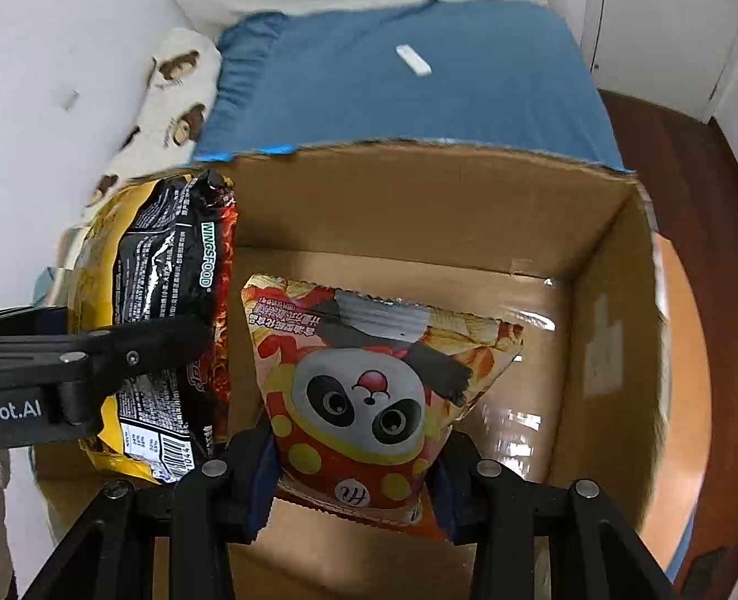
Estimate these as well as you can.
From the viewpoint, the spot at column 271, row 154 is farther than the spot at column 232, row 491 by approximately 9.0 centimeters.
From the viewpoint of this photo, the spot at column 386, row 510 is 7.9 centimeters away.
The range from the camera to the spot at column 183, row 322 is 11.0 centimeters.
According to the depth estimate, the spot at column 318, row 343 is 8.9 centimeters from the camera.
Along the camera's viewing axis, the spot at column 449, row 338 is 8.4 centimeters out.
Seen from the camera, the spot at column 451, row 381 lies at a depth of 8.0 centimeters.
